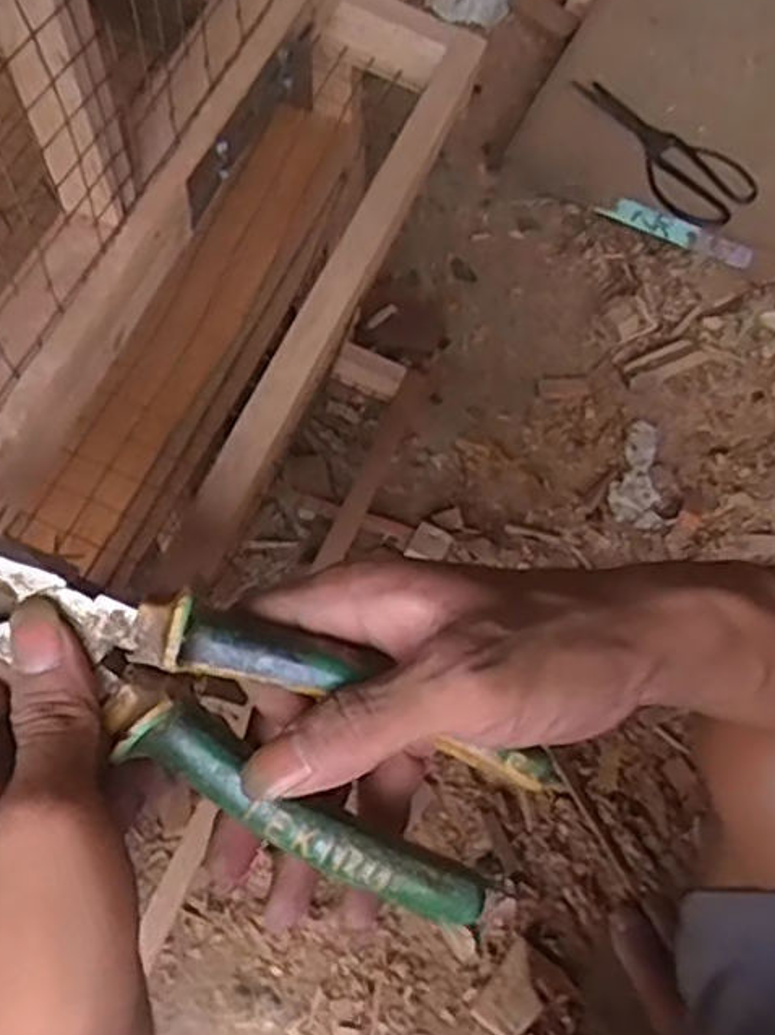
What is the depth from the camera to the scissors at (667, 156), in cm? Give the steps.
Edge pixels: (572, 85), (759, 193)
Actual size parallel to the image plane ~ 20.3 cm
Size in pixels = sqrt((759 - 572)**2 + (193 - 85)**2) = 216 px
Focal length ~ 940 px
Distance = focal length * actual size / size in pixels = 940 * 20.3 / 216 = 88.3 cm
